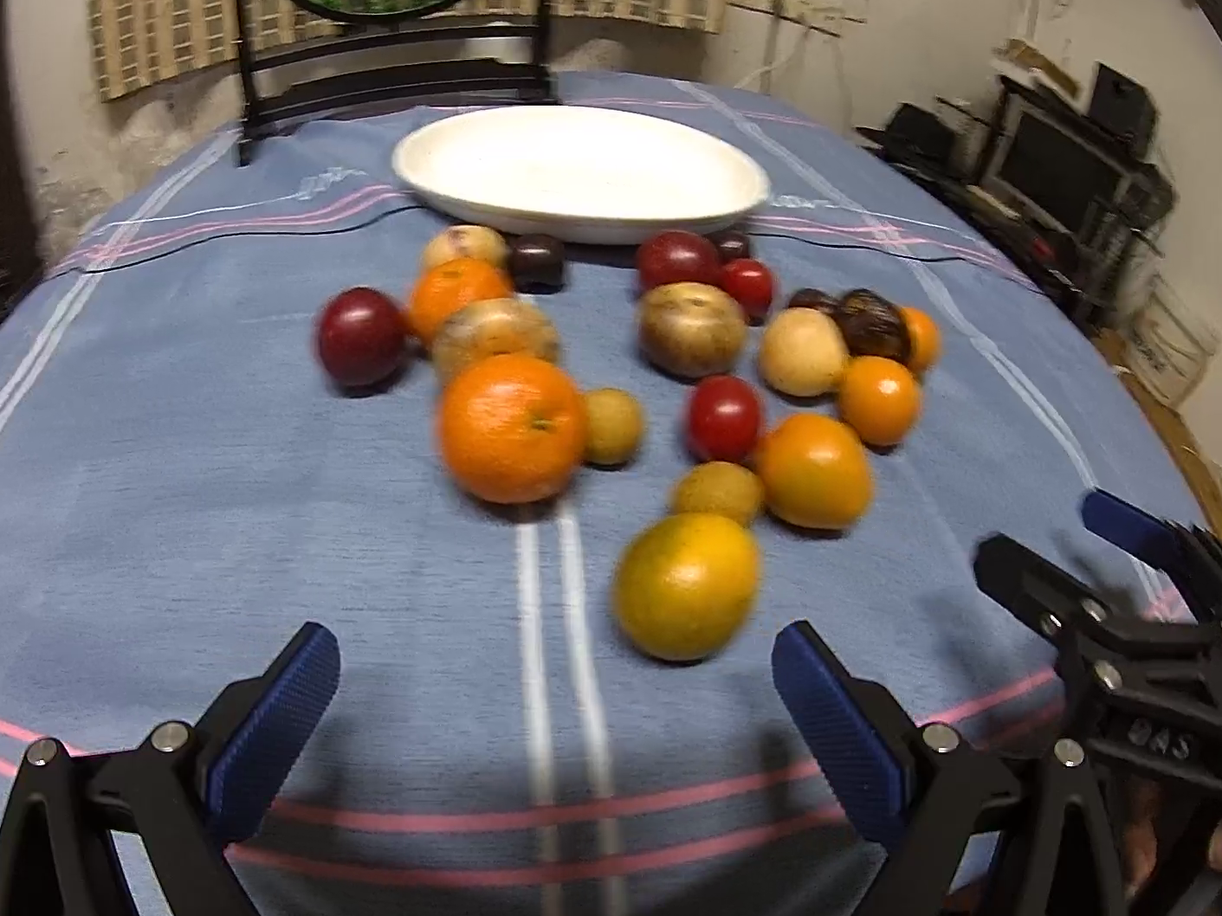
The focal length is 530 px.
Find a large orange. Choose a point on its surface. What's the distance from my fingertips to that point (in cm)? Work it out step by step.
Where the fingertips would meet: pixel (552, 611), depth: about 13.1 cm
Large orange: pixel (513, 422), depth: about 14.7 cm
Forward = object depth - fingertip depth = 14.7 - 13.1 = 1.6 cm
Right of the fingertips: about -1.1 cm
Down from the fingertips: about -4.9 cm
Total distance = sqrt(forward^2 + right^2 + down^2) = sqrt(1.6^2 + (-1.1)^2 + (-4.9)^2) = 5.3 cm
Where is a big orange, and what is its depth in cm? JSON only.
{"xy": [879, 394], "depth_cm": 18.1}
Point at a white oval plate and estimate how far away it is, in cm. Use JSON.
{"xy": [590, 176], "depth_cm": 34.9}
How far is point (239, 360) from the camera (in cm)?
21.2
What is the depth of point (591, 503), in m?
0.174
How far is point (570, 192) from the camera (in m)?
0.324
